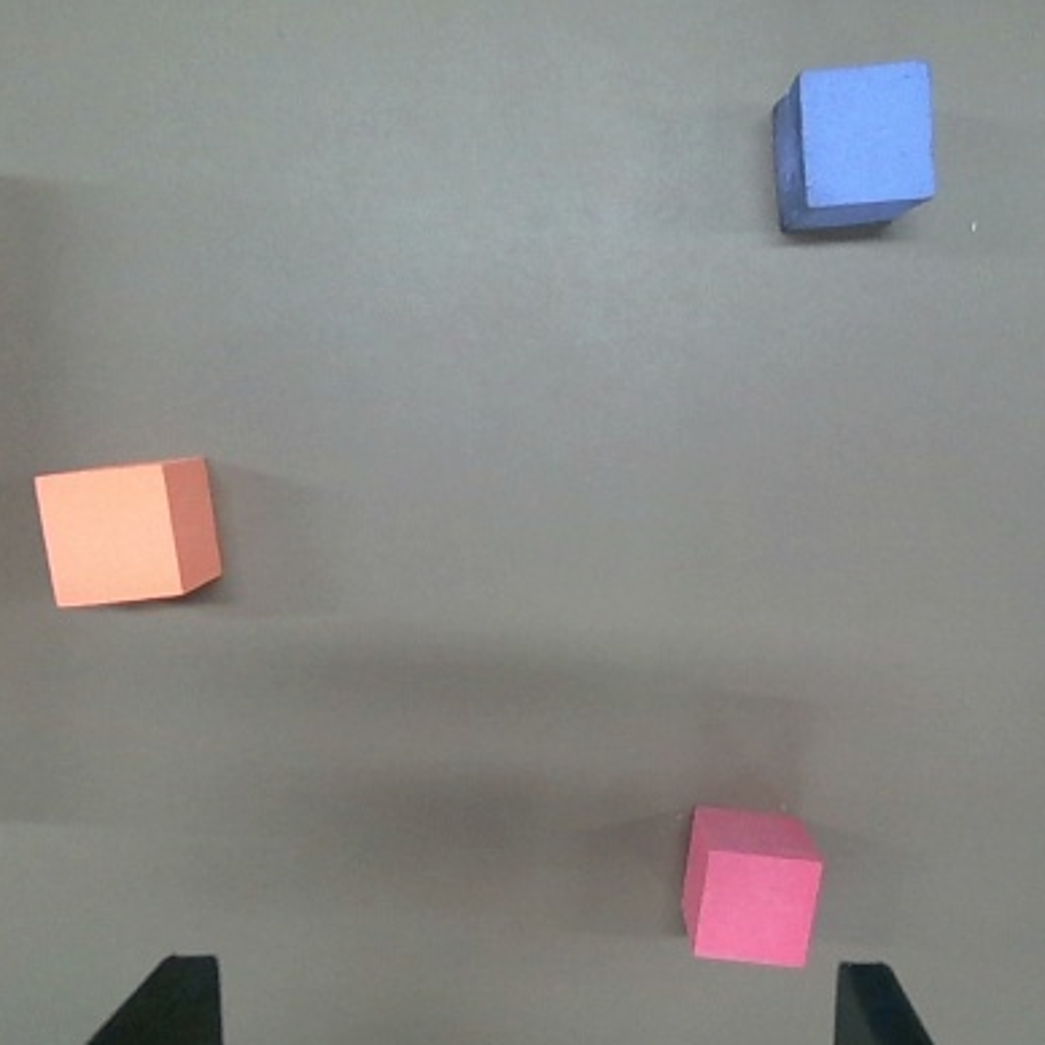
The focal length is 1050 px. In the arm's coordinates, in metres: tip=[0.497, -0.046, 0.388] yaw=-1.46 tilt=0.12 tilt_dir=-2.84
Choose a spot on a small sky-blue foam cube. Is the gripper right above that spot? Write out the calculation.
Small sky-blue foam cube: pixel (855, 162)
Where the gripper would land: (561, 559)
Error right in the image ≈ 0.138 m
Error up in the image ≈ 0.185 m
Image right, in the arm's axes = (cos(yaw), sin(yaw)) = (cos(-1.46), sin(-1.46)) = (0.111, -0.994)
Image up, in the arm's axes = (-sin(yaw), cos(yaw)) = (0.994, 0.111)
Move = error right · image right + error up · image up = 0.138 · (0.111, -0.994) + 0.185 · (0.994, 0.111) = (0.199, -0.117) m
Target = tip + move = (0.497, -0.046) + (0.199, -0.117) = (0.696, -0.163) m
Length of the move = √(0.199² + (-0.117)²) = 0.231 m
Lined up (within 0.02 m)? 0.231 ≥ 0.02, so no
